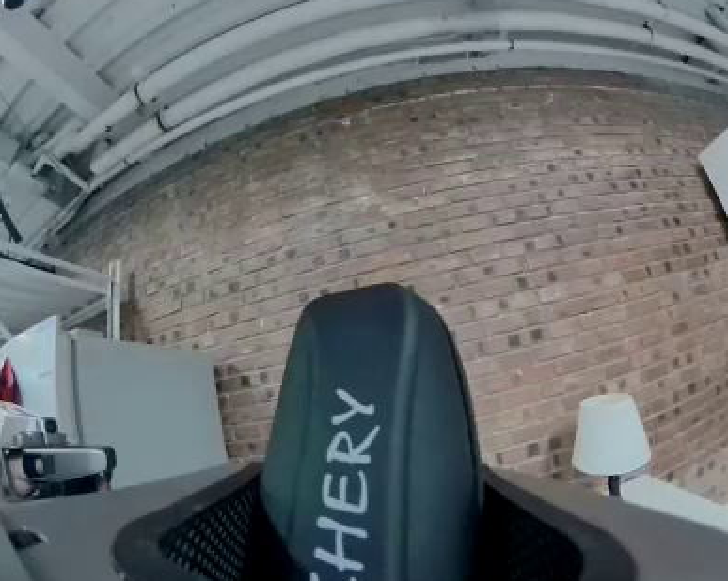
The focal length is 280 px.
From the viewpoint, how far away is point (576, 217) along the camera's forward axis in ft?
2.977

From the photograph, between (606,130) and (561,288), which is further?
(606,130)

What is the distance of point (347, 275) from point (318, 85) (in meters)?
1.033

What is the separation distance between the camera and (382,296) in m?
0.093

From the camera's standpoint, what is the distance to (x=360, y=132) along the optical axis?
3.813 ft

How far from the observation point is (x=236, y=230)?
112.9cm

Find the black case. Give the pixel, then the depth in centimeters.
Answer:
(358, 551), 4.6 centimeters

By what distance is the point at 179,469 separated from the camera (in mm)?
636

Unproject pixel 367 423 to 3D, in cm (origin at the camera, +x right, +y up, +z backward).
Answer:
(0.1, -3.2, -6.3)

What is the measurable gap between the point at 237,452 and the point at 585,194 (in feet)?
5.366

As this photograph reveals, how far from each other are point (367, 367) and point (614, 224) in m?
1.277

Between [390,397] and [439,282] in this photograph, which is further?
[439,282]

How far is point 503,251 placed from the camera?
0.917 metres

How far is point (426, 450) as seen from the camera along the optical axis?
0.059m

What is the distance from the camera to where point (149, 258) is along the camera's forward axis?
3.925ft

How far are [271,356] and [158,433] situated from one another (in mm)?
436

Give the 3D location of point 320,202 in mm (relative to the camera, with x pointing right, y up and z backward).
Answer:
(-167, 344, -1090)

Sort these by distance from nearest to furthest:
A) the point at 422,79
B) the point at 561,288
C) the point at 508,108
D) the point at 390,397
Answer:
the point at 390,397
the point at 561,288
the point at 508,108
the point at 422,79
